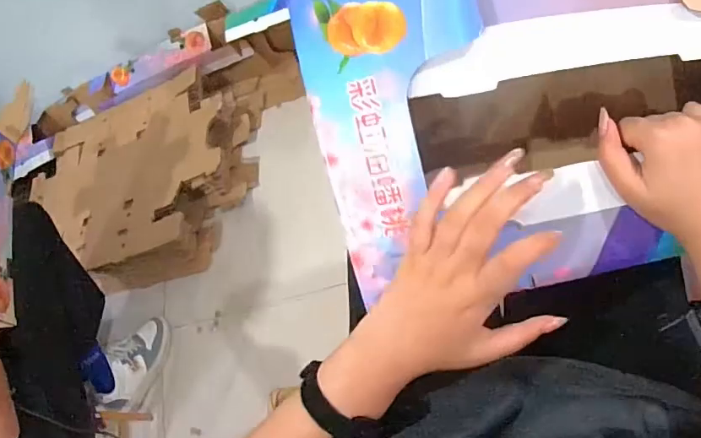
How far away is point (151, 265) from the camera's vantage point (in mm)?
1311

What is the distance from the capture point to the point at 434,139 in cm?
44.0

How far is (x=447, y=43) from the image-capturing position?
1.052 feet

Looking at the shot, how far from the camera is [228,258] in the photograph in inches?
50.74

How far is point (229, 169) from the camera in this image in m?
1.389

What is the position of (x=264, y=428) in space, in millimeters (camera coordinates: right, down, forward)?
(-73, 159, 374)

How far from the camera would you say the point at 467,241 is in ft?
1.024

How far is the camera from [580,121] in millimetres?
411

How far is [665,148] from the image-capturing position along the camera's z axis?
0.963ft

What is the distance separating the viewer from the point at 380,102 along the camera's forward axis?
0.344 metres

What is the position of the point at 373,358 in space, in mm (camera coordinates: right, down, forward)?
(14, 91, 334)

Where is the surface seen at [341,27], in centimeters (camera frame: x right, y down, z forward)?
(-1.0, -12.8, 33.2)
